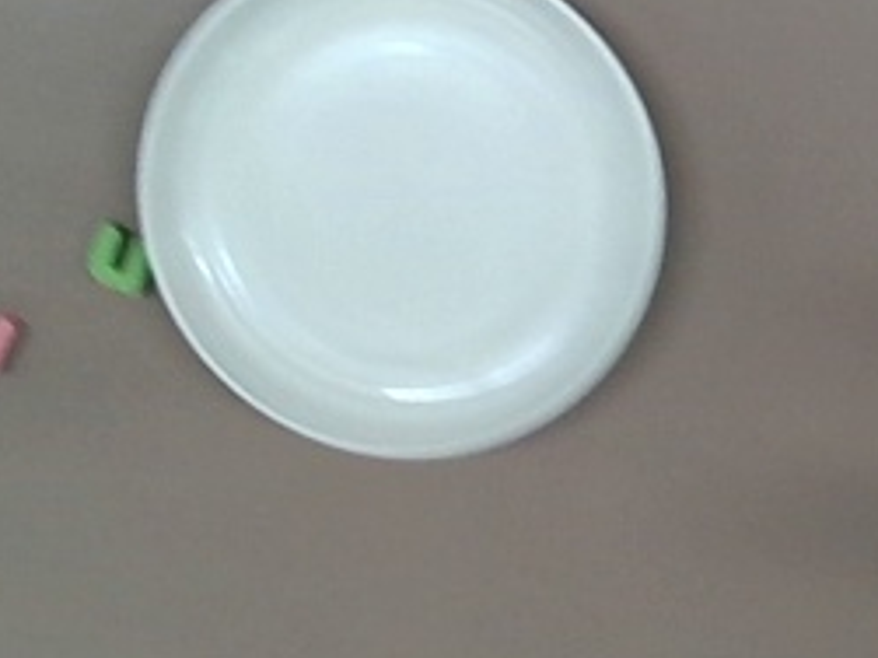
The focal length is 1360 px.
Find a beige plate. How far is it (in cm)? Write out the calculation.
Position in the image: (404, 197)
Endpoints: (138, 199), (666, 199)
Apparent size = 666 - 138 = 528 px
Real size ≈ 20.1 cm
Distance = focal length · real size / apparent size = 1360 · 20.1 / 528 = 51.8 cm
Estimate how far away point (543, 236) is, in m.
0.533
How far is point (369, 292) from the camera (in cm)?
54.2
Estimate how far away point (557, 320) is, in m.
0.539
